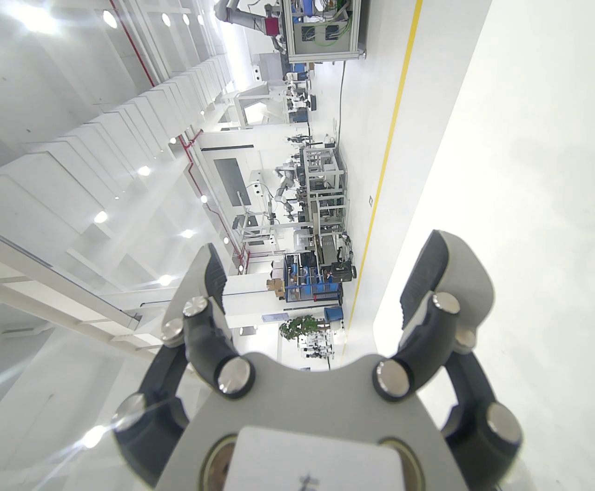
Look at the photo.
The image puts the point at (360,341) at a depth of 14 feet.
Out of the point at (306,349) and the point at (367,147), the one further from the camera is the point at (306,349).
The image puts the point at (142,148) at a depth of 11 feet.
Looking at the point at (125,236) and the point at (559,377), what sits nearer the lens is the point at (559,377).
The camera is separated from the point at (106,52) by 10 feet.
